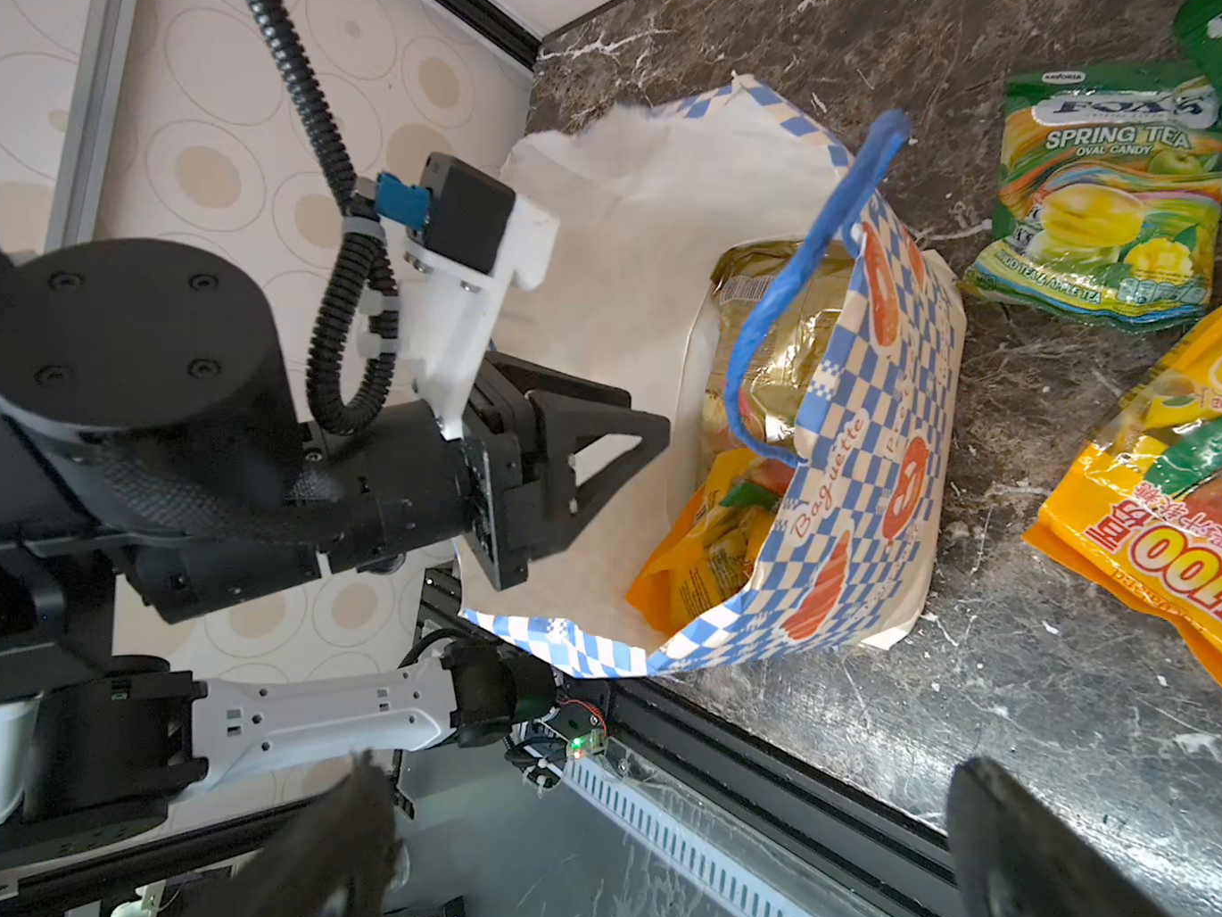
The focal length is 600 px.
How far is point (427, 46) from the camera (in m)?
0.801
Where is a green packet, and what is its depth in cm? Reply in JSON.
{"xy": [1118, 143], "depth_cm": 34.6}
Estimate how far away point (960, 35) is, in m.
0.455
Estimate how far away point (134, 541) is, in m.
0.168
